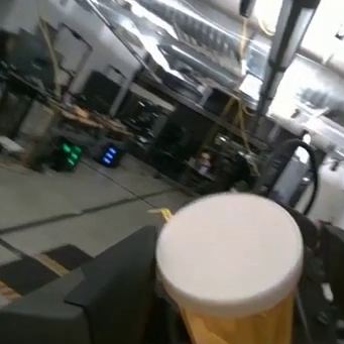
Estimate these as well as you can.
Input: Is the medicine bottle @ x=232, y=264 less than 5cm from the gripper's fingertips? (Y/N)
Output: Y
